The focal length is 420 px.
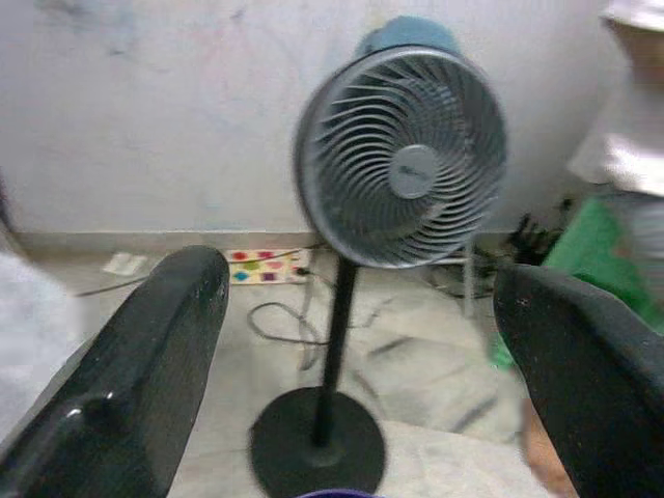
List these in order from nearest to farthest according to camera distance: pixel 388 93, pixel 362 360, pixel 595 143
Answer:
1. pixel 388 93
2. pixel 595 143
3. pixel 362 360

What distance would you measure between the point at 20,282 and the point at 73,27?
1095 mm

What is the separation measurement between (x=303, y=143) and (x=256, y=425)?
2.199 feet

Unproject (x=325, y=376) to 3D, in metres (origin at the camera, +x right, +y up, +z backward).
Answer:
(-0.022, -0.230, -0.776)

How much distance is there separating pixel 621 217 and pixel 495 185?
1.708ft

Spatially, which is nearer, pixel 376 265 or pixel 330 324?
pixel 376 265

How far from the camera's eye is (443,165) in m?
0.491

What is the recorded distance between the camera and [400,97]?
0.453m

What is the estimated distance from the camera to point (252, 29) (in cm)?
114.8

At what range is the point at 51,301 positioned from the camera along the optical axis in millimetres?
237

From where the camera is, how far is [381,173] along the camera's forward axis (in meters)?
0.477

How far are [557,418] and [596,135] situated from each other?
103.0 centimetres

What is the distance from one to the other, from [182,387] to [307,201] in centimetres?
40.6

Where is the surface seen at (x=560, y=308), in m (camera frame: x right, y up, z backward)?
(0.041, -0.010, -0.077)

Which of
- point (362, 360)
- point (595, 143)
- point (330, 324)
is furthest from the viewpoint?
point (362, 360)

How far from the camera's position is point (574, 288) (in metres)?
0.079

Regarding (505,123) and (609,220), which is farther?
(609,220)

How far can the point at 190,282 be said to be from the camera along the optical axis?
0.249 feet

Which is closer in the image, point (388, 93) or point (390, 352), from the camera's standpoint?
point (388, 93)

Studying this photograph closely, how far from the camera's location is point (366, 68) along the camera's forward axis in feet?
1.397

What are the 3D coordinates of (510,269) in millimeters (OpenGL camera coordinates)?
(40, -4, -98)

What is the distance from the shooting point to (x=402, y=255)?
0.521 metres

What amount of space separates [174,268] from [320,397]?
0.777 meters
